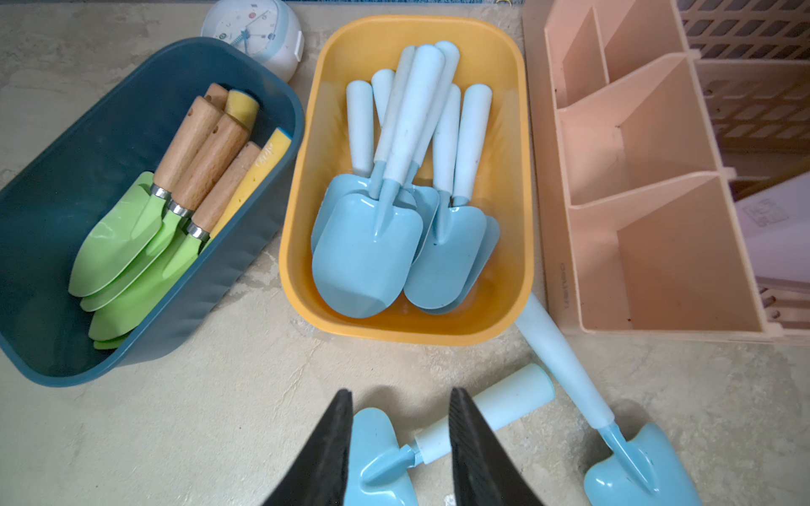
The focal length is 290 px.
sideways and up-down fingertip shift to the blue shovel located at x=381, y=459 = Left by 1 cm; down by 12 cm.
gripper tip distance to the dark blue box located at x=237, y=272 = 21 cm.
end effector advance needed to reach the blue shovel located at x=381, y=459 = 5 cm.
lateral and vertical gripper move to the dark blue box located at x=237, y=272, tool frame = Left by 14 cm; down by 4 cm.
